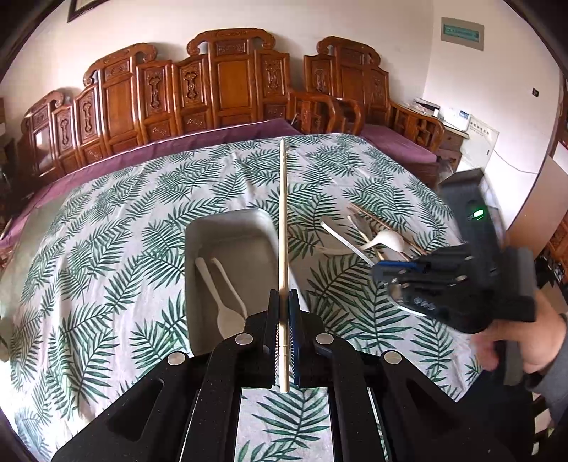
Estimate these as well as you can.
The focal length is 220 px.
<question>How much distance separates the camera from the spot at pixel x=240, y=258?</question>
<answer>317 millimetres</answer>
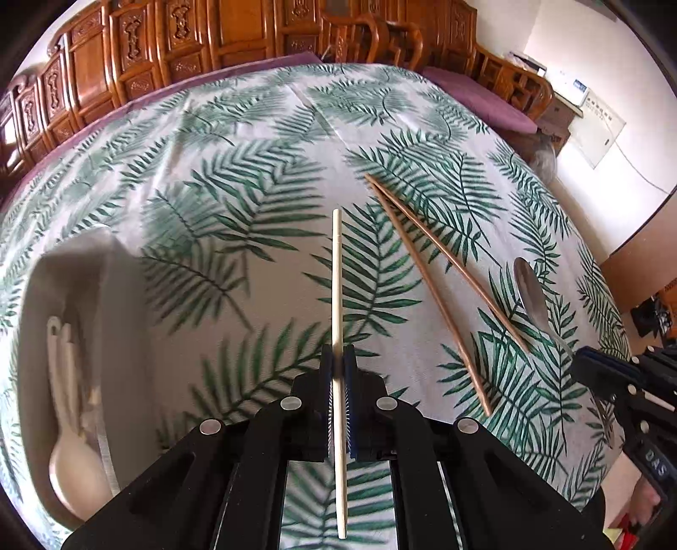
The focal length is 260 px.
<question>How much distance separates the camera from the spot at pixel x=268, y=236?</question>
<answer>188 millimetres</answer>
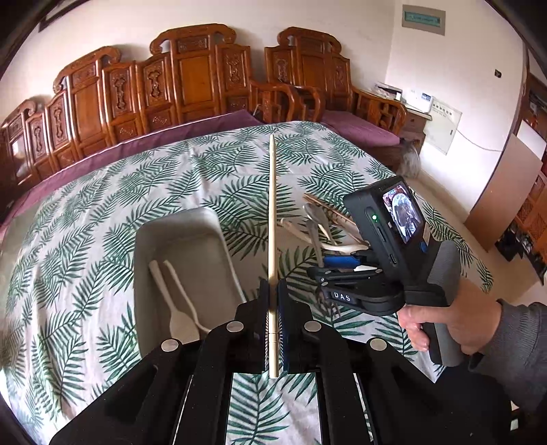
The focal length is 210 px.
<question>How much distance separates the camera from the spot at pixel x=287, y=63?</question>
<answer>1063 millimetres</answer>
